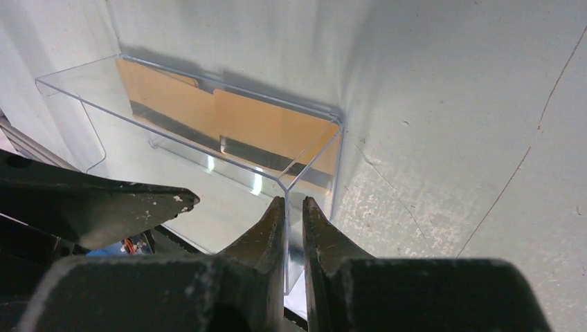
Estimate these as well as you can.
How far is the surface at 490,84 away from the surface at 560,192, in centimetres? 6
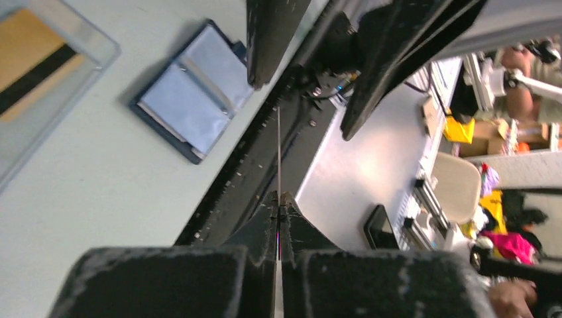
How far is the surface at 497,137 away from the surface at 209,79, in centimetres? 386
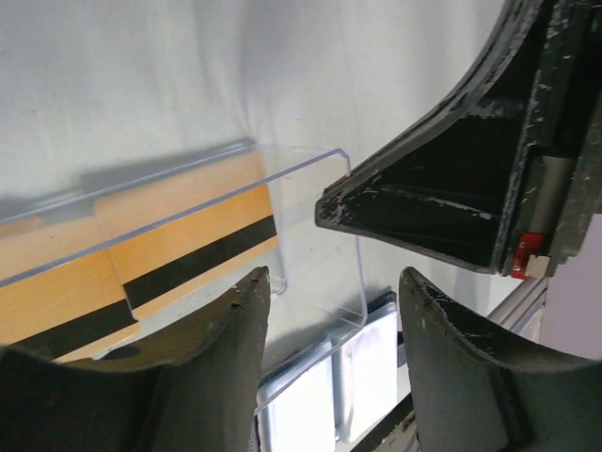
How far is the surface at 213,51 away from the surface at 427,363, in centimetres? 17
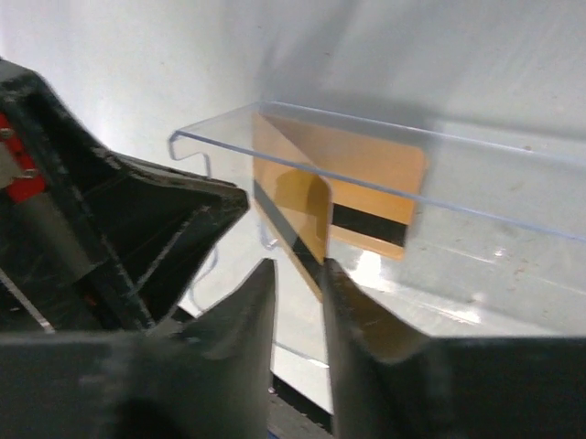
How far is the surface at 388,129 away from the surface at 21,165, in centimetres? 14
